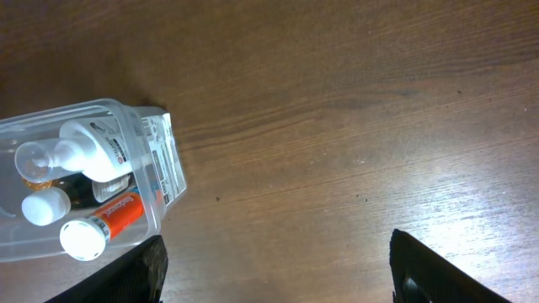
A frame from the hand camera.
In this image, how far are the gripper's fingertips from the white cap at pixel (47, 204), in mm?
232mm.

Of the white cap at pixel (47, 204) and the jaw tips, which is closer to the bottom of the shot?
The jaw tips.

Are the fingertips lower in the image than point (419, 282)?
No.

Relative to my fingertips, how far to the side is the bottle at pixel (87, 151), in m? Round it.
Left by 0.15m.

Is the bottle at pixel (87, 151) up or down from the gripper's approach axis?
Down.

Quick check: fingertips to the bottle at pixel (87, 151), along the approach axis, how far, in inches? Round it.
5in.

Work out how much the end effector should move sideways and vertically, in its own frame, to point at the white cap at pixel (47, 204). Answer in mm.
Left by 189mm; down by 67mm.

